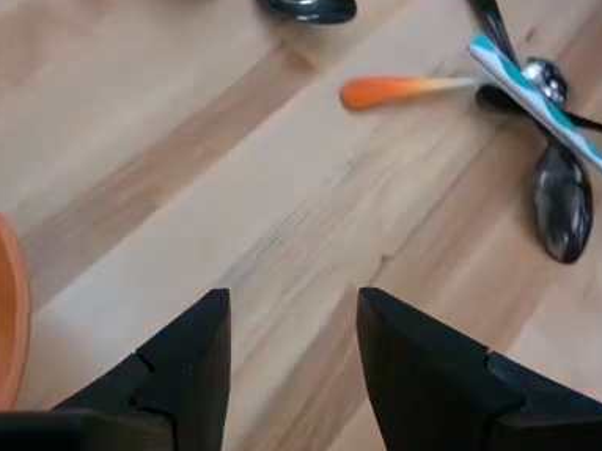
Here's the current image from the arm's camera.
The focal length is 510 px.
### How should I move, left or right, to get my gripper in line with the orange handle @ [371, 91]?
right

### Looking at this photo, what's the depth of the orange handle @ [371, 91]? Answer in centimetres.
29.2

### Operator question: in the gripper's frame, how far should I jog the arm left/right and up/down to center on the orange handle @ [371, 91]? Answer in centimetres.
6.0 right, then 2.7 up

